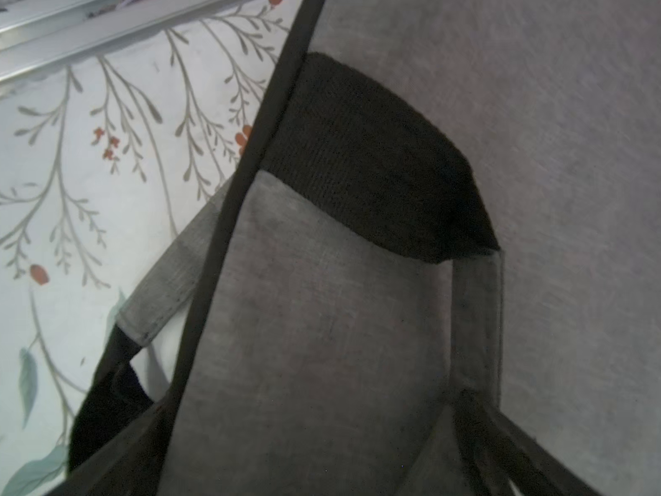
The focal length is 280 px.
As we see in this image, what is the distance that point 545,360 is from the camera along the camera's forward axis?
0.11 metres

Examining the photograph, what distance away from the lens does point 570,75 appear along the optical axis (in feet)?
0.36

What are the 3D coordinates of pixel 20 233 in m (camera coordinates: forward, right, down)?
(0.107, -0.117, -0.005)

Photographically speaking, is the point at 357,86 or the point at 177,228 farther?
the point at 177,228

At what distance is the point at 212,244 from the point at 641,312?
17.7 cm

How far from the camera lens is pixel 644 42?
116mm

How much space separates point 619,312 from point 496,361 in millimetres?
72

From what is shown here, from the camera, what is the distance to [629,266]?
118mm

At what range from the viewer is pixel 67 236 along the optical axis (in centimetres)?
10.9

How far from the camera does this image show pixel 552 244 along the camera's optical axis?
0.357 feet

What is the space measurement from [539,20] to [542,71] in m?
0.02

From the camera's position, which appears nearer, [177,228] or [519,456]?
[519,456]

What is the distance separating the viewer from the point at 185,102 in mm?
114

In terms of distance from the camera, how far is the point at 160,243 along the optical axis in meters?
0.12

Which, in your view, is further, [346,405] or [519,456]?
[346,405]

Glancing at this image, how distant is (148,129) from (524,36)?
149 millimetres

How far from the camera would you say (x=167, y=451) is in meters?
0.09

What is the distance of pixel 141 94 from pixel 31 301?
86mm

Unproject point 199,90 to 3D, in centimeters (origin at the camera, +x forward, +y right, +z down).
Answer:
(11.4, -5.3, -6.0)

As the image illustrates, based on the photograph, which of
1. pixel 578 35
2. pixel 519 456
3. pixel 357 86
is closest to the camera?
pixel 519 456

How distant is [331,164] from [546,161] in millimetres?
87

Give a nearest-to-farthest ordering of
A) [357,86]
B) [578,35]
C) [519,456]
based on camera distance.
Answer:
[519,456] → [357,86] → [578,35]

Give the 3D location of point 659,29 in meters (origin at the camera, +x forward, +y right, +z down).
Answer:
(0.114, 0.136, -0.084)
